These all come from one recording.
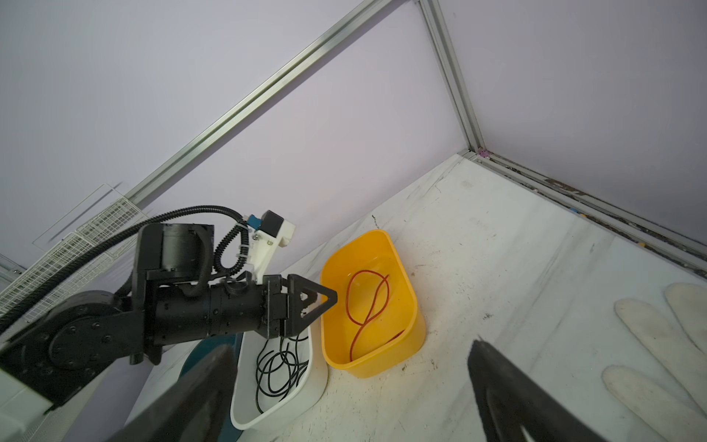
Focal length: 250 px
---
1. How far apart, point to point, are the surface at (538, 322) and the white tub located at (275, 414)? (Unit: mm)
Around 375 mm.
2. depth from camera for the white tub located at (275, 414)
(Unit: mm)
Around 360 mm.
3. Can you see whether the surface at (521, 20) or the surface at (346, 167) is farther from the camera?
The surface at (346, 167).
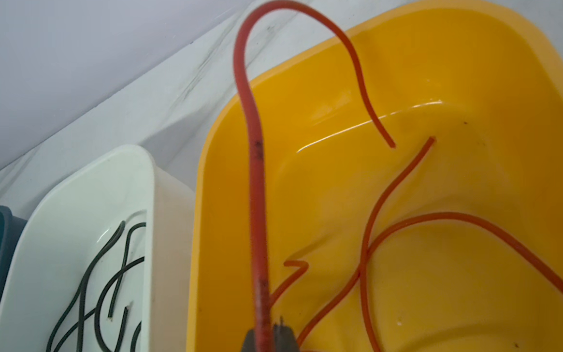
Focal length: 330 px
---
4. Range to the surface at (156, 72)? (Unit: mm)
Around 378 mm.
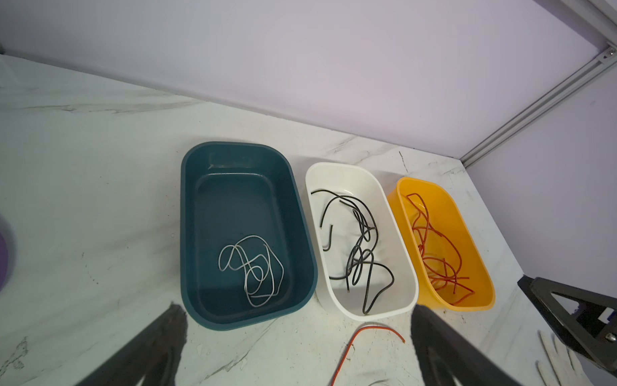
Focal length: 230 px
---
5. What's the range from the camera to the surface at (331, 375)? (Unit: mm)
Around 309 mm.
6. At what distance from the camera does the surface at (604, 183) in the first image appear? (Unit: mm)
Around 395 mm.
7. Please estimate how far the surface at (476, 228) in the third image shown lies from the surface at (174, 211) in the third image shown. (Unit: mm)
Around 707 mm.
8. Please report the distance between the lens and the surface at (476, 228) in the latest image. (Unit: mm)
Around 615 mm.
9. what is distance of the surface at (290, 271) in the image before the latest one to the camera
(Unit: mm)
Around 203 mm.
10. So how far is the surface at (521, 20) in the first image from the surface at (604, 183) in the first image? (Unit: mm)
Around 271 mm.
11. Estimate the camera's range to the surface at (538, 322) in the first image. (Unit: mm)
Around 310 mm.
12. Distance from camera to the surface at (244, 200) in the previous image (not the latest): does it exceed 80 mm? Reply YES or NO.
YES.
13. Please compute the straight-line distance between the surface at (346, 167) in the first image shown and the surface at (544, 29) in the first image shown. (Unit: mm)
Around 446 mm.
